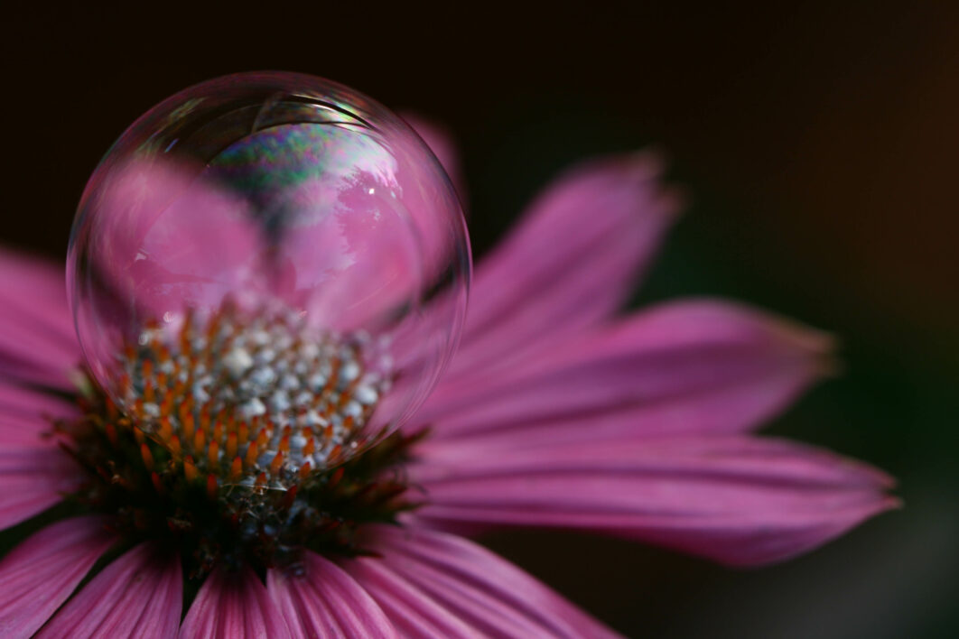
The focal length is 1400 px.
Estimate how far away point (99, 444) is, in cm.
10.2
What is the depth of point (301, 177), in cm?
9.9
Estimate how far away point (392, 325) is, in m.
0.110
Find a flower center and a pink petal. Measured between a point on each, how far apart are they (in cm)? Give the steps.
Flower center: pixel (240, 442), depth ≈ 10.1 cm
Pink petal: pixel (661, 493), depth ≈ 10.7 cm
Gap across the image ≈ 3.1 cm
Depth gap = 10.7 - 10.1 = 0.6 cm
Distance = √(gap across the image² + depth gap²) = √(3.1² + 0.6²) = 3.2 cm
